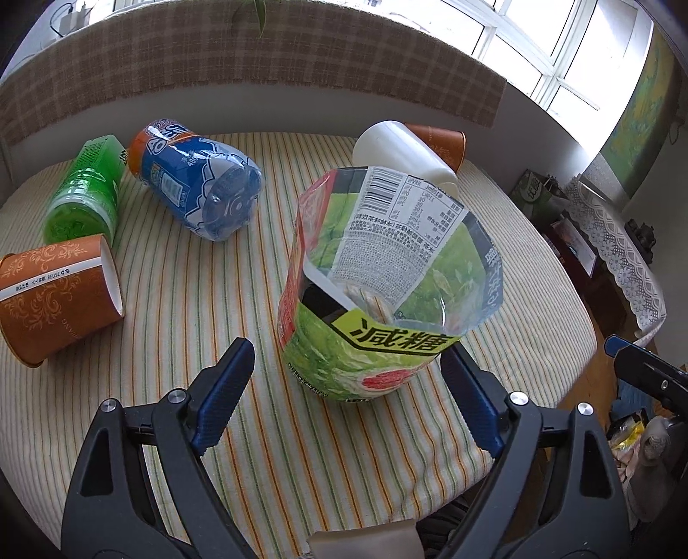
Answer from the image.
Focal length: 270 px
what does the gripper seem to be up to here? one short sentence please it seems to be picking up or holding a food packet over the table.
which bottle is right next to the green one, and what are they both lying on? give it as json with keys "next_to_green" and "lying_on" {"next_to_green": "blue bottle", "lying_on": "striped cloth"}
What is the direct line distance between pixel (x=412, y=49) and the blue bottle cup seen at (x=198, y=189)? Reply in plain English. The vector from pixel (x=412, y=49) to the blue bottle cup seen at (x=198, y=189) has a length of 14.8 inches.
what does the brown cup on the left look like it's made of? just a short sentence it looks like it's made of paper.
What depth would a depth sensor at the camera report for the white cup seen at (x=404, y=155)? Reply in plain English. The camera sees the white cup seen at (x=404, y=155) at a depth of 8.4 inches.
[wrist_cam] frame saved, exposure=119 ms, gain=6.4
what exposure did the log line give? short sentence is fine the exposure was 119 ms.
